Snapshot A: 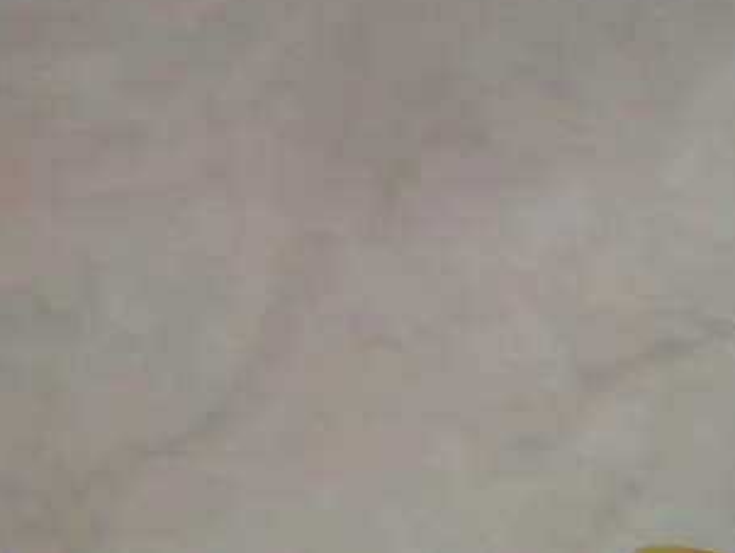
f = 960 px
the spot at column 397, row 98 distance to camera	369 mm
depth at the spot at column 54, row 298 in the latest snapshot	605 mm
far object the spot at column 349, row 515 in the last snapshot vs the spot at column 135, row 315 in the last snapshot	the spot at column 135, row 315 in the last snapshot
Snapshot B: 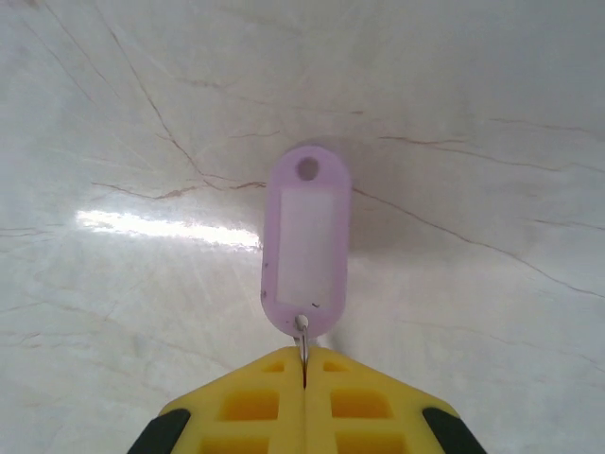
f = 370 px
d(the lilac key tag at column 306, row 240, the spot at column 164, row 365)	82 mm
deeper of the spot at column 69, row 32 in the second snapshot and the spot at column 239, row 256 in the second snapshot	the spot at column 239, row 256 in the second snapshot
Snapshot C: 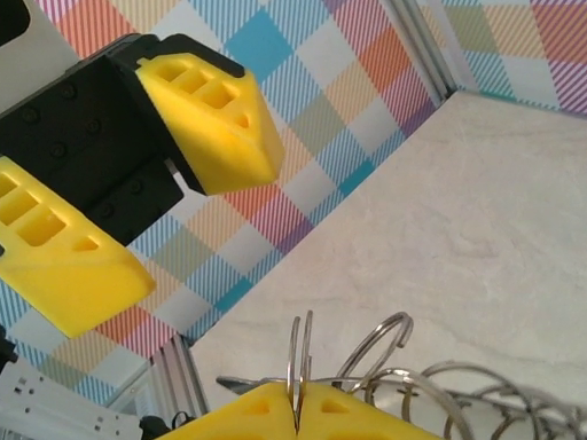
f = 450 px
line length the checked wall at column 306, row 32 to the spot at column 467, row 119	314 mm
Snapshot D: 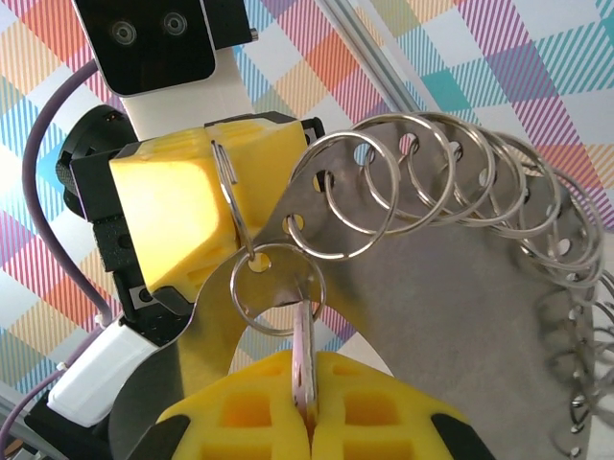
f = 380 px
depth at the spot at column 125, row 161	87 mm
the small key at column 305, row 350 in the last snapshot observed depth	76 mm
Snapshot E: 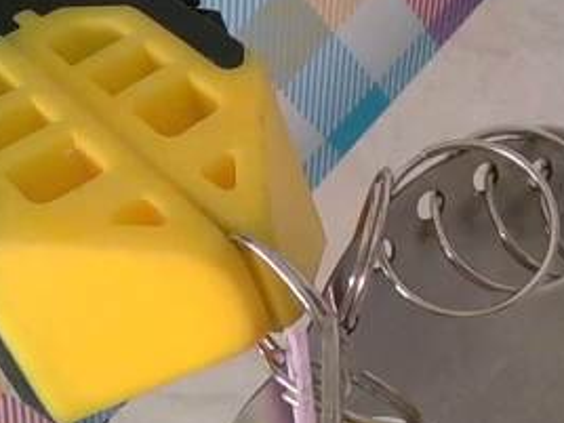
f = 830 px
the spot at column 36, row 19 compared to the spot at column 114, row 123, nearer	the spot at column 114, row 123
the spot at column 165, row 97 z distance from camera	117 mm
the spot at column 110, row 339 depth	102 mm
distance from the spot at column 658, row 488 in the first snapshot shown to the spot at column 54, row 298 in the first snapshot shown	424 mm
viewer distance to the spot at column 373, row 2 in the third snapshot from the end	794 mm
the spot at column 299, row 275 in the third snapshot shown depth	790 mm
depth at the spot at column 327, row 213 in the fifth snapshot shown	850 mm
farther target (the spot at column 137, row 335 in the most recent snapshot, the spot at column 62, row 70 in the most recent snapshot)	the spot at column 62, row 70 in the most recent snapshot
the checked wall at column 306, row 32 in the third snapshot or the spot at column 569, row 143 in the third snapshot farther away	the checked wall at column 306, row 32 in the third snapshot
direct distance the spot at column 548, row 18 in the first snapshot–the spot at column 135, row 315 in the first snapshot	305 mm
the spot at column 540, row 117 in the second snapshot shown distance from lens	91 mm
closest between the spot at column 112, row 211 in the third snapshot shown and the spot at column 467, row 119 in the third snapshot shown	the spot at column 112, row 211 in the third snapshot shown
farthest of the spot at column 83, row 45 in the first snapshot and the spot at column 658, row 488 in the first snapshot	the spot at column 83, row 45 in the first snapshot
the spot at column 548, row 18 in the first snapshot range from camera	316 mm
